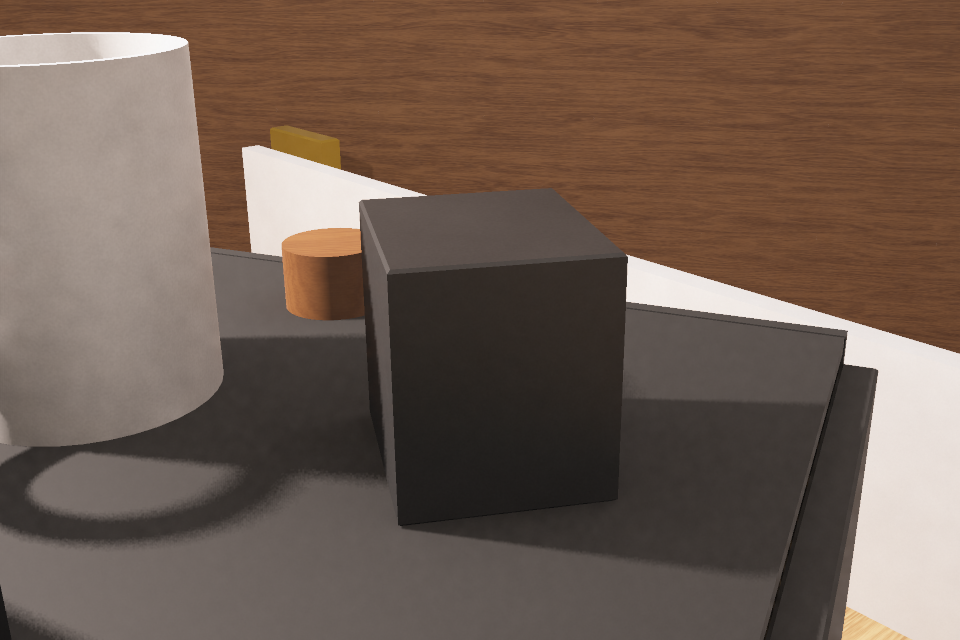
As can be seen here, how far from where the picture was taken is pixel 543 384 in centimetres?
24.1

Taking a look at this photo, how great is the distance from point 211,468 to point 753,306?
1.548 ft

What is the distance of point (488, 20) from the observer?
2272 mm

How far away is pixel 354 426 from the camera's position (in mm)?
296

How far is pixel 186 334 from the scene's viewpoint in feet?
0.981

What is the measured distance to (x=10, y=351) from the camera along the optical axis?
277 mm

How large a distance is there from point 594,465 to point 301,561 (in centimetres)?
7.2

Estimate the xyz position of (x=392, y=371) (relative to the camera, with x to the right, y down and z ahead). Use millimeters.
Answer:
(-19, 11, 233)

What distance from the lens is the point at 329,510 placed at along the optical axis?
25.5cm

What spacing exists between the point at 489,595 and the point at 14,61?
21.7cm

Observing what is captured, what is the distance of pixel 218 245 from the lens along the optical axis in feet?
8.544

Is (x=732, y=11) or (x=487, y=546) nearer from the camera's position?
(x=487, y=546)

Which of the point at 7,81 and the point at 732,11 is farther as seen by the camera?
the point at 732,11

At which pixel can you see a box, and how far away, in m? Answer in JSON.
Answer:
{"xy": [492, 352], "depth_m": 0.236}

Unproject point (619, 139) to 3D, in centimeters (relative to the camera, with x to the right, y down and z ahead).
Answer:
(30.4, -39.4, 230.4)

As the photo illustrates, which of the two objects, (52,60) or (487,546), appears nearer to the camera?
(487,546)

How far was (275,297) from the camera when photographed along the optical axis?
39.6 cm

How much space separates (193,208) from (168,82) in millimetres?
36
